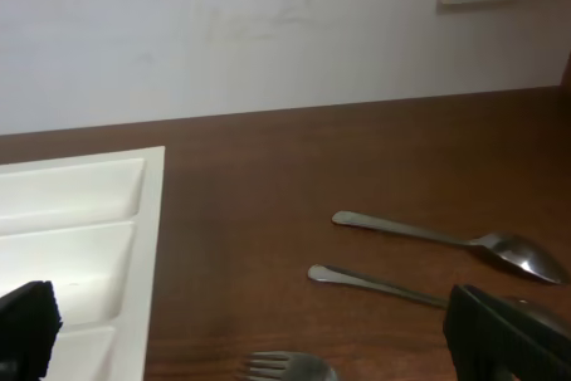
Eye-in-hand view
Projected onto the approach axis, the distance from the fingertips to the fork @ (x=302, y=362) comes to 10.8 cm.
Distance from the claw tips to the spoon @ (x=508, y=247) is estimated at 31.0 cm.
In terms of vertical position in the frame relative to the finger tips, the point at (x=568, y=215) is further up.
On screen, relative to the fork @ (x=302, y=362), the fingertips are higher.
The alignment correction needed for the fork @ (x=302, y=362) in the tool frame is 3.5 cm to the right and 15.7 cm down.
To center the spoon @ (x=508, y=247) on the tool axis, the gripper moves 20.7 cm to the right and 13.0 cm down.
